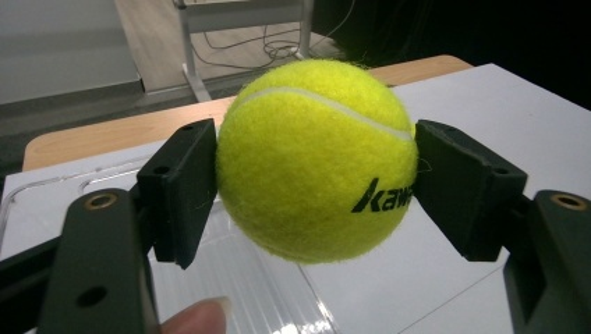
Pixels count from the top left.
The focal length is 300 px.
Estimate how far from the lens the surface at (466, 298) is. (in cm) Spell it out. Twenty-five centimetres.
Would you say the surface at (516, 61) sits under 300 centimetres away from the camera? Yes.
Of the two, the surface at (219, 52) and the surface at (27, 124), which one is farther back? The surface at (219, 52).
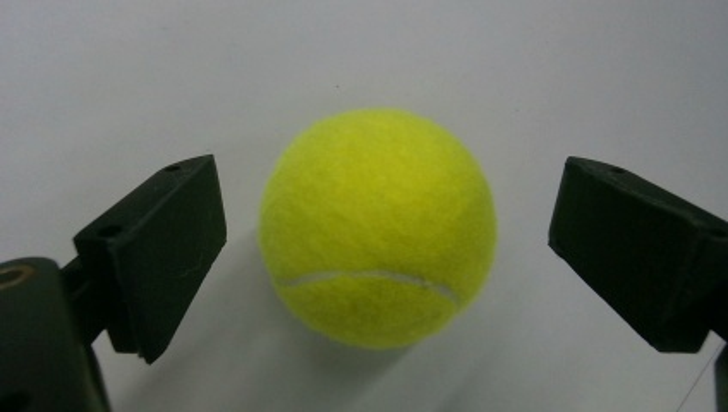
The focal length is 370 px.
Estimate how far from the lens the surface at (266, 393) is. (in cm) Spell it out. Twelve centimetres.
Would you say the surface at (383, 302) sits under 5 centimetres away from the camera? No.
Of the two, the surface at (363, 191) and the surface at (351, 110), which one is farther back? The surface at (351, 110).
